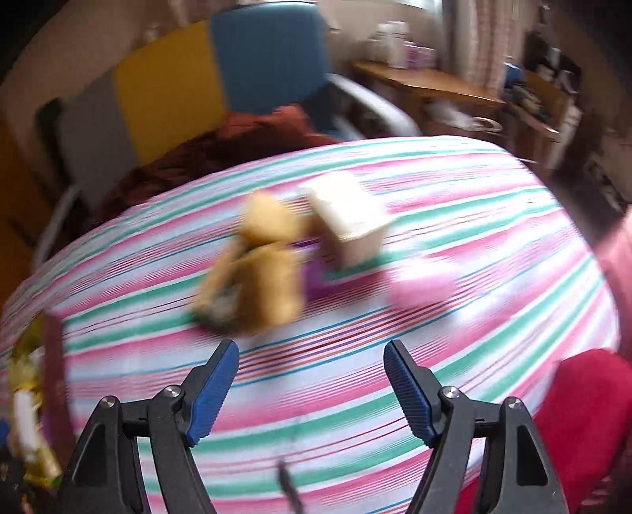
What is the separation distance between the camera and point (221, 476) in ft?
0.486

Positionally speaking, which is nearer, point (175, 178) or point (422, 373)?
point (422, 373)

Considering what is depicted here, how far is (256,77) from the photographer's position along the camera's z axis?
1.897ft

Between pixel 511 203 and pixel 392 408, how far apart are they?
0.366 metres

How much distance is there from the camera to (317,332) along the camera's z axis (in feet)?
0.706

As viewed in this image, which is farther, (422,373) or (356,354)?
(356,354)

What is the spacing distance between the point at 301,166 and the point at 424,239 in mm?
209

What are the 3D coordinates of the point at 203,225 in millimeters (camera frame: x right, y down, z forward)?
(-143, -69, 297)

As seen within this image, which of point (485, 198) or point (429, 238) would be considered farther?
point (485, 198)

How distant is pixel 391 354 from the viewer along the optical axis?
0.104 metres

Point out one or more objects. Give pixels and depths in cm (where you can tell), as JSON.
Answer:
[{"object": "cream box", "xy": [348, 222], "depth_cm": 21.8}, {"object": "red cloth", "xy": [585, 415]}]

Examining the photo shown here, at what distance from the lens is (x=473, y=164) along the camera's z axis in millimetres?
335

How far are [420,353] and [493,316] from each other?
0.098 meters

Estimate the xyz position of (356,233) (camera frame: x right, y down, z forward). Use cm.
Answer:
(4.1, -3.9, 21.1)

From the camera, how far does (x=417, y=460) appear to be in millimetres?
145

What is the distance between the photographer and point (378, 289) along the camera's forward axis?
23.2 cm

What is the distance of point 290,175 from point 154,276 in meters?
0.235

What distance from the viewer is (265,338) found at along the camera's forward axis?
21.6 cm
